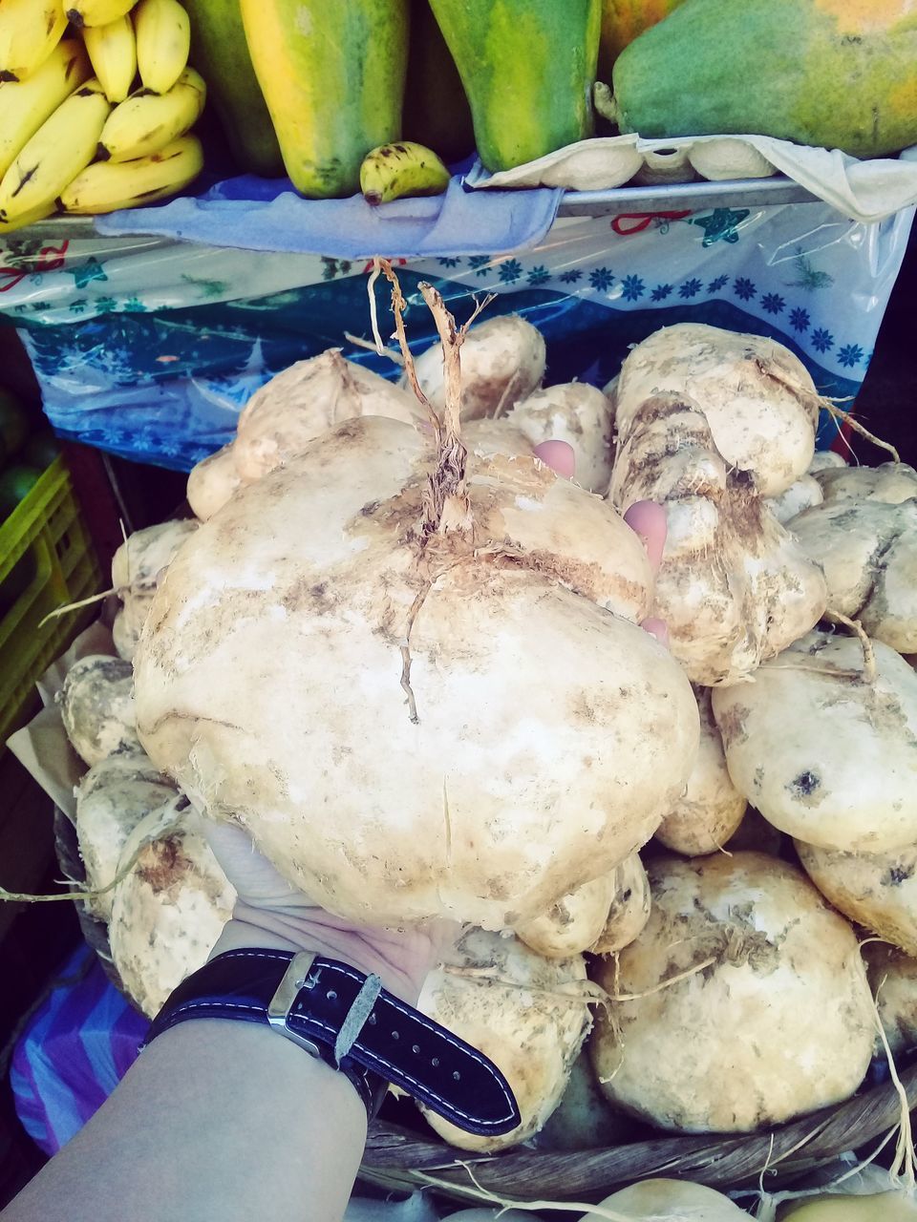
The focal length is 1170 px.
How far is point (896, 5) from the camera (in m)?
0.526
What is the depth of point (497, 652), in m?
0.375
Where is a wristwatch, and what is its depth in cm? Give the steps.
Pixel: (350, 1033)
Opposite edges: (200, 970), (515, 1103)
Span in pixels = sqrt((515 - 200)^2 + (1103 - 970)^2) = 342 px
Actual span ≈ 11.1 cm
Depth = focal length * actual span / span in pixels = 1170 * 11.1 / 342 = 38.0 cm
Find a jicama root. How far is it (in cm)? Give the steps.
Pixel: (714, 545)
Opposite edges: (672, 327), (765, 658)
Span in pixels = sqrt((765 - 672)^2 + (658 - 327)^2) = 344 px
Actual span ≈ 14.1 cm
Depth = focal length * actual span / span in pixels = 1170 * 14.1 / 344 = 48.0 cm
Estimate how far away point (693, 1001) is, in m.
0.497
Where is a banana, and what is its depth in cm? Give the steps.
Pixel: (135, 179)
Opposite edges: (61, 203), (203, 157)
Span in pixels = sqrt((203 - 61)^2 + (203 - 157)^2) = 149 px
Actual span ≈ 7.8 cm
Depth = focal length * actual span / span in pixels = 1170 * 7.8 / 149 = 61.2 cm
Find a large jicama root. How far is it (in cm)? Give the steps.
Pixel: (419, 680)
Opposite edges: (165, 581), (684, 782)
Span in pixels = sqrt((684 - 165)^2 + (782 - 581)^2) = 557 px
Actual span ≈ 18.3 cm
Depth = focal length * actual span / span in pixels = 1170 * 18.3 / 557 = 38.4 cm
